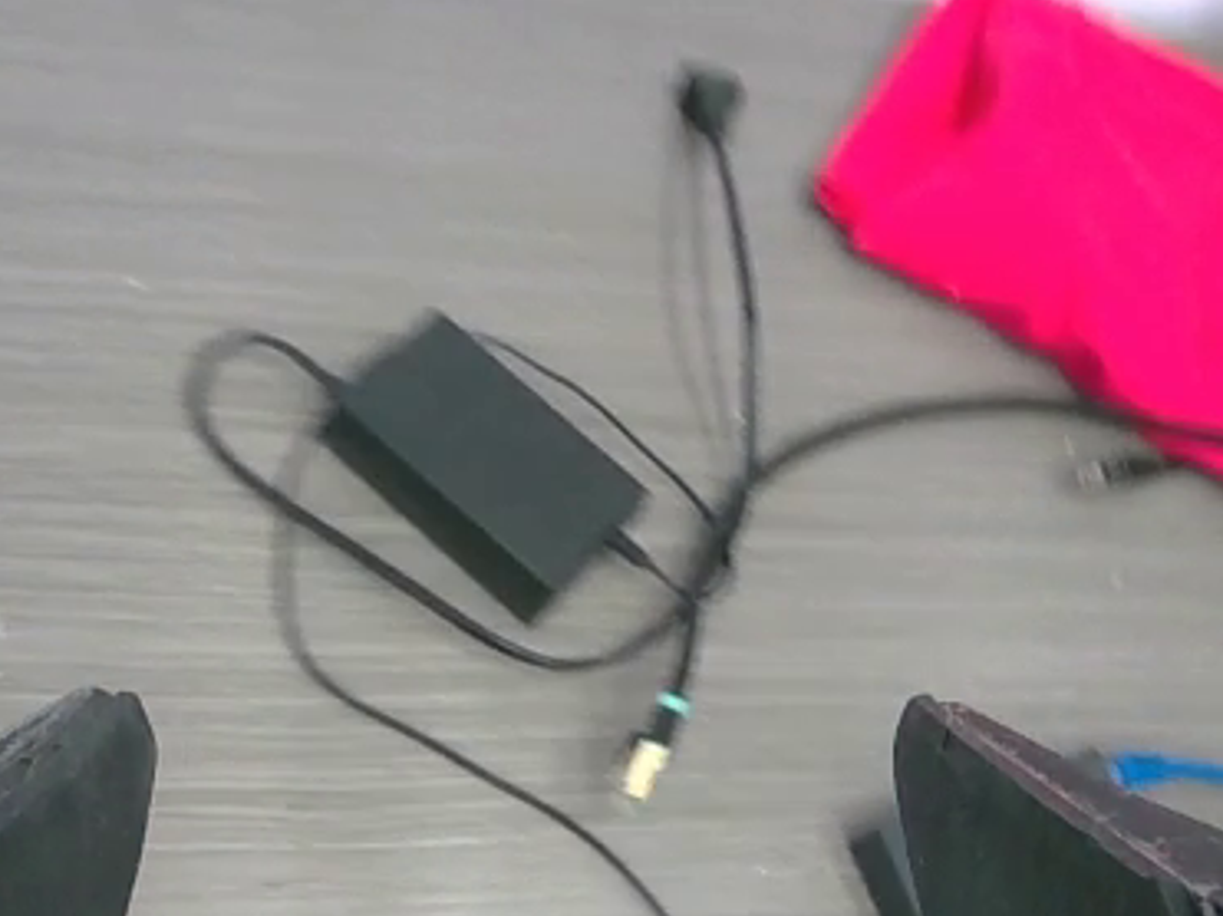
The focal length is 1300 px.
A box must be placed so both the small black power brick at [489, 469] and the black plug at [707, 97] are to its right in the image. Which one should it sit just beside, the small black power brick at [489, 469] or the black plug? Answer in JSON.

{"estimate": "the small black power brick"}

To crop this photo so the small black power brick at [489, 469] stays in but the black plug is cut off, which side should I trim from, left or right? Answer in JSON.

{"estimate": "right"}

